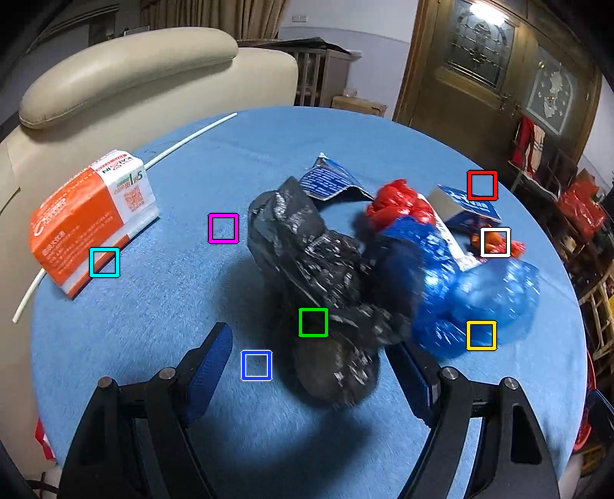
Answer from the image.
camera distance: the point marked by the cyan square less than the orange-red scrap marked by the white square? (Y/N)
Y.
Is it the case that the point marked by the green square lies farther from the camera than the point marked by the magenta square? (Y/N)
N.
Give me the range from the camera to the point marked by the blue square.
Approximately 0.134 m.
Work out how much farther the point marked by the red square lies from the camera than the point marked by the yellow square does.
Approximately 0.256 m.
